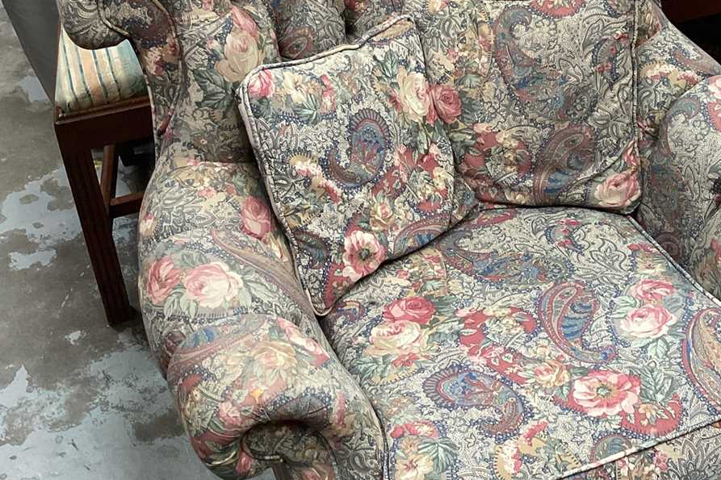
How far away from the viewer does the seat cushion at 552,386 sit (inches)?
71.1 in
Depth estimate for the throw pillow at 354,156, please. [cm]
193.2 cm
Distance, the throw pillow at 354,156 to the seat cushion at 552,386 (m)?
0.385 m
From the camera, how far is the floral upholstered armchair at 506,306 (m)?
1.920 m
